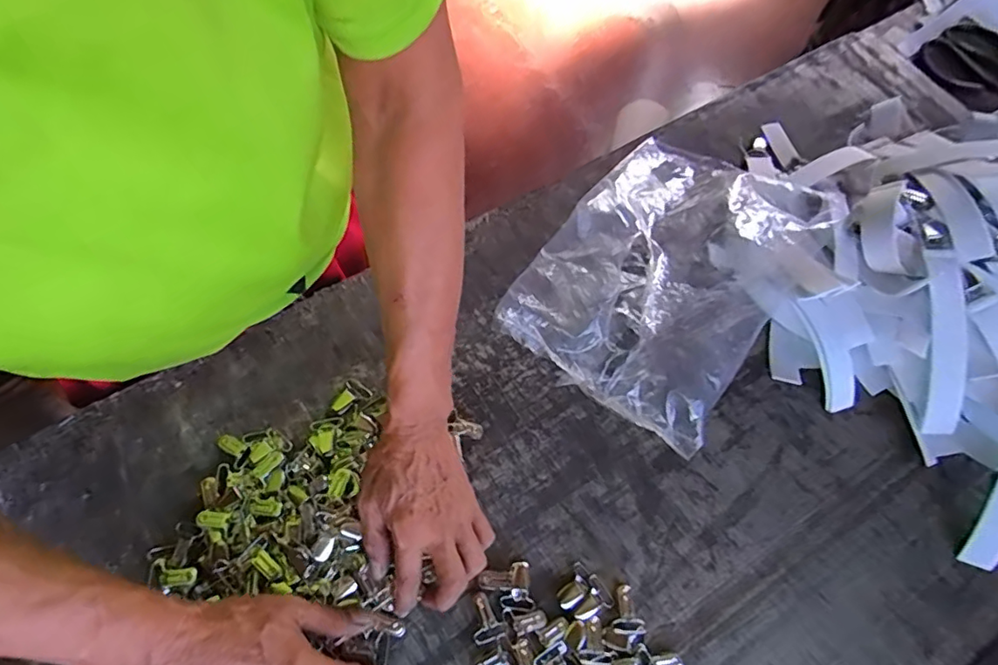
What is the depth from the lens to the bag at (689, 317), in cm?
51.8
